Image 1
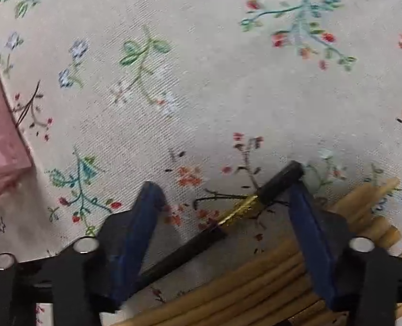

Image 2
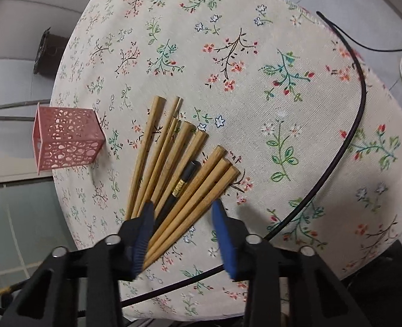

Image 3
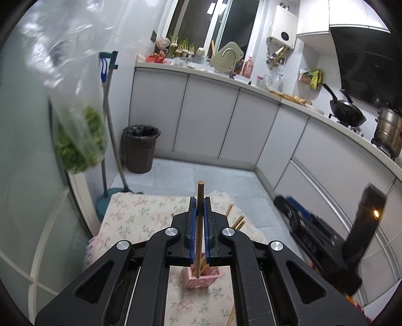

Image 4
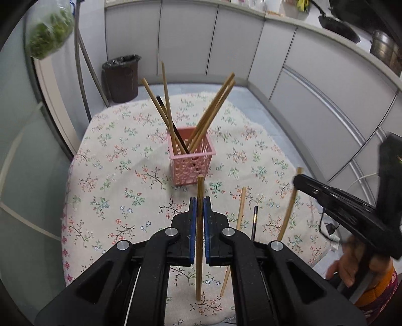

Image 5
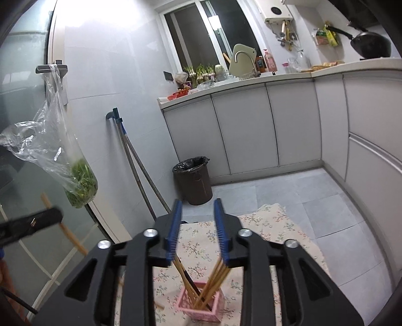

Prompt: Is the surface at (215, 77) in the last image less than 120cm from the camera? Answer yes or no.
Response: No

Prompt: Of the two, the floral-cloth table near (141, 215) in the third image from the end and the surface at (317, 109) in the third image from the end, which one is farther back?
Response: The surface at (317, 109) in the third image from the end is further away.

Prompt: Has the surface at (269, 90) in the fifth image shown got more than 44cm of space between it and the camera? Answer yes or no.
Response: Yes

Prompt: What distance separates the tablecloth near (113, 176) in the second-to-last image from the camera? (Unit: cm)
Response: 31.4cm or so.

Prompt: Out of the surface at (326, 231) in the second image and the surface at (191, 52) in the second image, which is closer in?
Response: The surface at (326, 231) in the second image, by the look of it.

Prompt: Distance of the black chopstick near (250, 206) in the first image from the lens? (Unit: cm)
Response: Estimated at 12.0cm.

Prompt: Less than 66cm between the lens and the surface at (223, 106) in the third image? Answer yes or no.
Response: No

